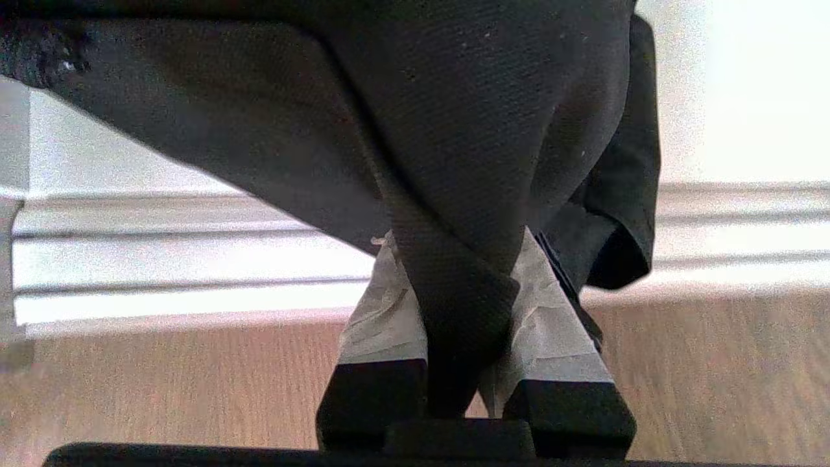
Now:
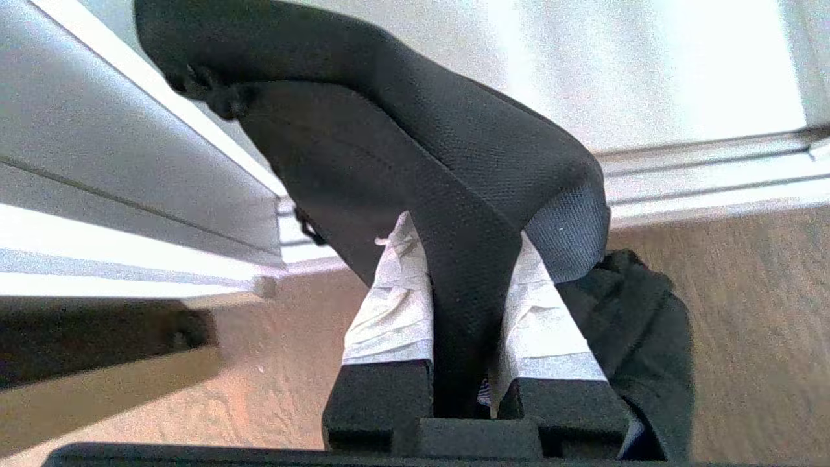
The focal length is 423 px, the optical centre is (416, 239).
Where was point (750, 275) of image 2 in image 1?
[740, 366]
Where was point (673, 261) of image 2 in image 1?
[648, 340]
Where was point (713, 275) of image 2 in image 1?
[695, 363]
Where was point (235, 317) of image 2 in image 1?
out of view
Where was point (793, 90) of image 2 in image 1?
out of view
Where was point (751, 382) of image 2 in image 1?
out of view
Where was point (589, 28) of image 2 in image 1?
out of view
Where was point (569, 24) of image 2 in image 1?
out of view
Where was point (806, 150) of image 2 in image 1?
out of view
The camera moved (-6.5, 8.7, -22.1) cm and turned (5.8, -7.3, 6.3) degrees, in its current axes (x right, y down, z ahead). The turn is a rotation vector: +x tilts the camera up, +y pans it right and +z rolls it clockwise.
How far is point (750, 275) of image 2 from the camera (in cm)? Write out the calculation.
In image 1: (740, 366)
Lens distortion: small
Without the rotation = (740, 366) rotated by (-5.8, 7.3, -6.3) degrees = (867, 387)
Shift in x = 867 − 750 = 117 px
Pixels from centre = 867 − 416 = 451 px
Depth = (focal length × move right − pixels from centre × move ahead) / shift = (423 × (-6.5) − 451 × (-22.1)) / 117 = (-2749.5 − (-9967.1)) / 117 = 7217.6 / 117 = 61.7 cm
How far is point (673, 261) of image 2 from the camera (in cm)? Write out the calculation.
In image 1: (648, 340)
Lens distortion: small
Without the rotation = (648, 340) rotated by (-5.8, 7.3, -6.3) degrees = (746, 365)
Shift in y = 365 − 261 = 104 px
Pixels from centre = 365 − 239 = 126 px
Depth = (focal length × move down − pixels from centre × move ahead) / shift = (423 × 8.7 − 126 × (-22.1)) / 104 = (3680.1 − (-2784.6)) / 104 = 6464.7 / 104 = 62.2 cm
